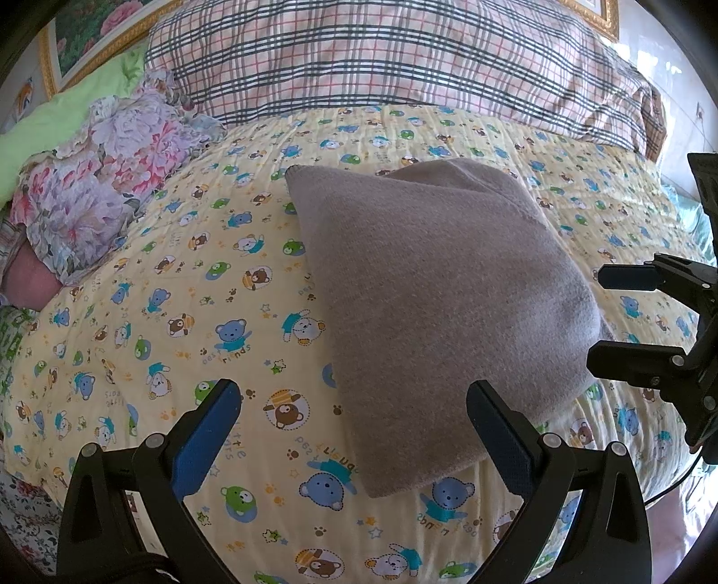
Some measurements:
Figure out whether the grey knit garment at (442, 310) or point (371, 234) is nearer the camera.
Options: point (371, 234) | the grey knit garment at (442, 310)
the grey knit garment at (442, 310)
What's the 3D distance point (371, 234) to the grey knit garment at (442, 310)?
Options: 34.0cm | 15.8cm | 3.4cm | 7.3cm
7.3cm
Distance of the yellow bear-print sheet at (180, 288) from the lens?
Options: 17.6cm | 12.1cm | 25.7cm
25.7cm
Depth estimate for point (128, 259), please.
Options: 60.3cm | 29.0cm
29.0cm
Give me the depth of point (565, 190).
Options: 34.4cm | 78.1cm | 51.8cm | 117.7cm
34.4cm
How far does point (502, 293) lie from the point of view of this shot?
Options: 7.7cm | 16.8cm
16.8cm
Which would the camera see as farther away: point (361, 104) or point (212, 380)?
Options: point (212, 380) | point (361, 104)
point (361, 104)
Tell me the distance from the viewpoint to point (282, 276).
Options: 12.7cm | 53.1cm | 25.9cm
25.9cm
